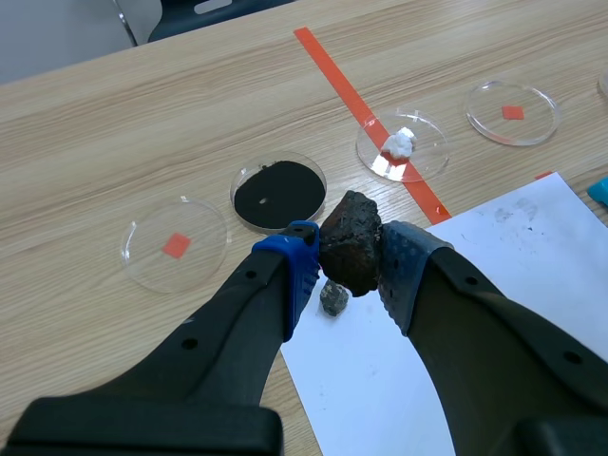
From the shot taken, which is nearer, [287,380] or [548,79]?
[287,380]

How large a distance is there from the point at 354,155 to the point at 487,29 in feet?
0.886

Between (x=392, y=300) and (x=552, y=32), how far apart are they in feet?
1.655

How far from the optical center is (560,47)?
442 mm

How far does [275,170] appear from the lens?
1.181ft

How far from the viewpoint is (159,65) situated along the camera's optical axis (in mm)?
449

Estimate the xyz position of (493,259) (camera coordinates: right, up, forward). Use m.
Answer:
(0.154, -0.021, 0.308)

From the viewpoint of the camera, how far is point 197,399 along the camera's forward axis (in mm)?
66

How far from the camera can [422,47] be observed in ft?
1.474

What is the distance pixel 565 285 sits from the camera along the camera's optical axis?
0.295m

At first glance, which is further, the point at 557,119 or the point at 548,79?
the point at 548,79

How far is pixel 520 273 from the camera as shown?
302mm

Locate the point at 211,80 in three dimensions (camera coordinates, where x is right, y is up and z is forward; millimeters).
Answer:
(-111, 180, 432)

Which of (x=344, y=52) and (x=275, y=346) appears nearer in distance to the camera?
(x=275, y=346)

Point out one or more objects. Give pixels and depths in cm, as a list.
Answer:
- round black-coated dish [278,195]: 34.4 cm
- smooth white paper sheet [532,261]: 30.6 cm
- small grey stone [332,298]: 28.0 cm

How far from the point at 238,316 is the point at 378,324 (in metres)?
0.216

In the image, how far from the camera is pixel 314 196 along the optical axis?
0.341 m
